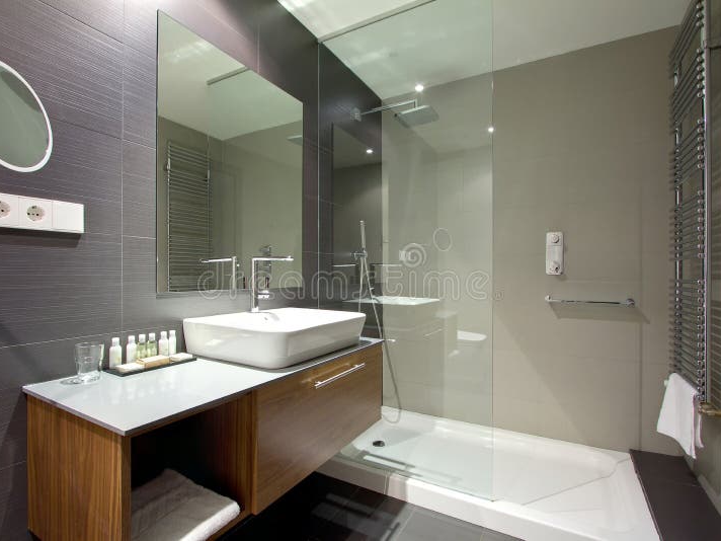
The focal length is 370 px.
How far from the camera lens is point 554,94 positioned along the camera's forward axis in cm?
252

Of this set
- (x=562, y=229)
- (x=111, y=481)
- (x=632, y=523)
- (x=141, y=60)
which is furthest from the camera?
(x=562, y=229)

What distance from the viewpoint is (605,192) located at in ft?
7.82

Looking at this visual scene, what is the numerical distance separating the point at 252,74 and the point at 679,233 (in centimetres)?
242

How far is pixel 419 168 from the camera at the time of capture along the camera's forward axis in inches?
87.5

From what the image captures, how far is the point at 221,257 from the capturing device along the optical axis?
5.56 feet

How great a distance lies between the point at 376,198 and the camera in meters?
2.35

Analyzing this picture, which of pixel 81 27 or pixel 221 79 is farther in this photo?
pixel 221 79

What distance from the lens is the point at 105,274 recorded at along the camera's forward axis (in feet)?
4.05

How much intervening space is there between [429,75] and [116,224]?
1.81 m

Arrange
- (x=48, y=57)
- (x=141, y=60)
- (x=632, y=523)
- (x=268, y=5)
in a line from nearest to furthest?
(x=48, y=57)
(x=141, y=60)
(x=632, y=523)
(x=268, y=5)

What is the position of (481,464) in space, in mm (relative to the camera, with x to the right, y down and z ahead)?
(645, 1037, 2023)

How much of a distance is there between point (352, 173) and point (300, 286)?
0.80m

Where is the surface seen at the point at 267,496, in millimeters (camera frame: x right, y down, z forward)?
(-294, 715, 1176)

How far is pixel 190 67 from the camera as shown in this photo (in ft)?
5.11

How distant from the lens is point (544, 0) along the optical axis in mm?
2074

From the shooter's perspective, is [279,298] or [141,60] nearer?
[141,60]

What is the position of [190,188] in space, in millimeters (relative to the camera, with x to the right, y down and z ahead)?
(-713, -342, 1553)

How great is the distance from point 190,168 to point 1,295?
79cm

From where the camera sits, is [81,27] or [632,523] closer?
[81,27]

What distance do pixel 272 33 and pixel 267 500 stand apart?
220 cm

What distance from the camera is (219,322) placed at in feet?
4.79

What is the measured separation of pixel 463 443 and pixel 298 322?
3.98 ft
